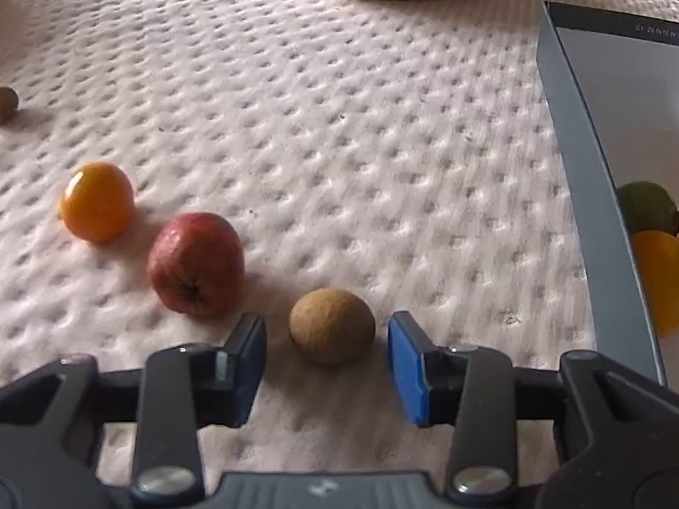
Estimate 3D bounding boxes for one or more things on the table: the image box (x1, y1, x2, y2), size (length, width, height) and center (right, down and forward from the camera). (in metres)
1. brown round fruit: [289, 288, 375, 367]; [0.025, 0.019, 0.021]; [-0.002, 0.025, 0.168] m

